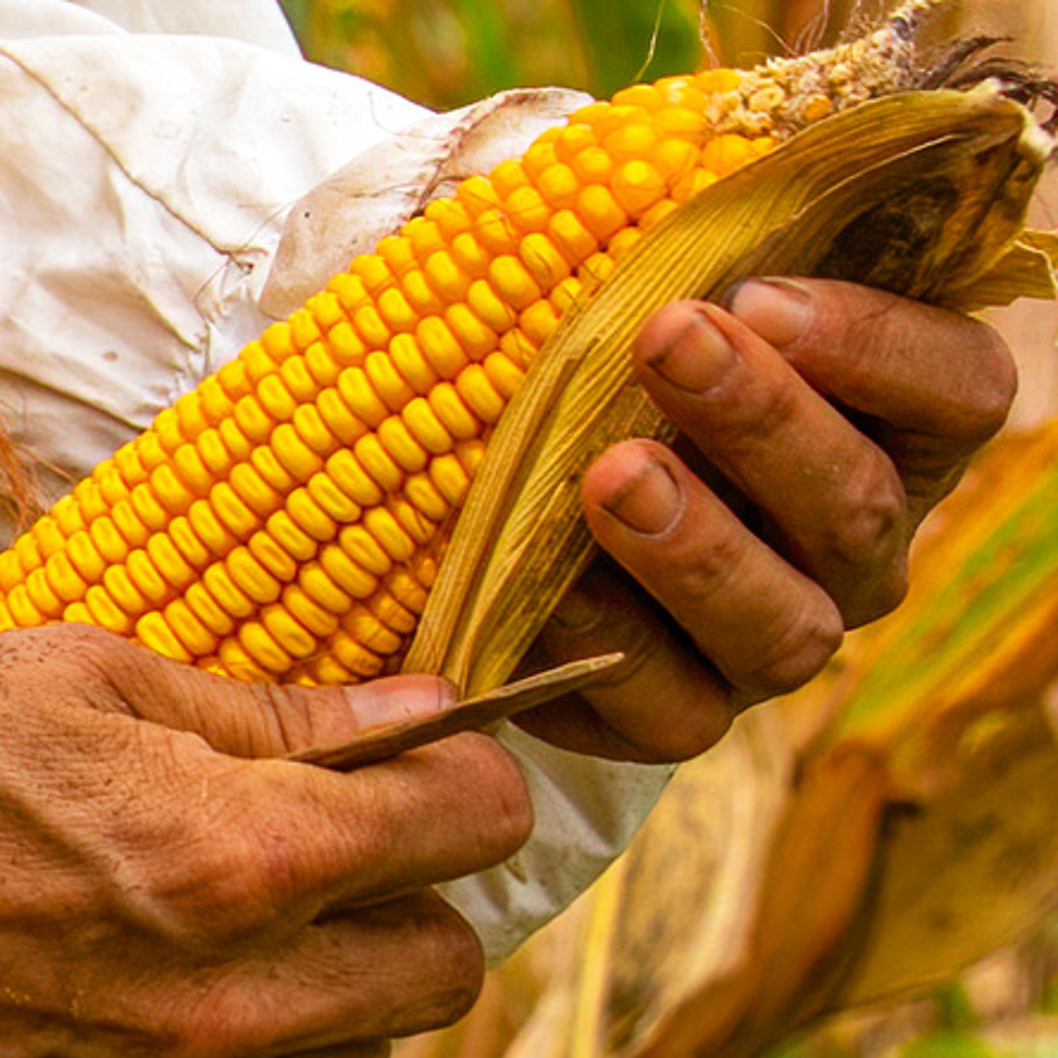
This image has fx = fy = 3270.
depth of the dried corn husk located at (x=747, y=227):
0.441m
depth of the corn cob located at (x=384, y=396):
0.454m
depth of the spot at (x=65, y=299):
0.547m
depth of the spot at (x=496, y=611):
0.464m
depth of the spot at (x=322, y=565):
0.466m
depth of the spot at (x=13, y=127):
0.554m
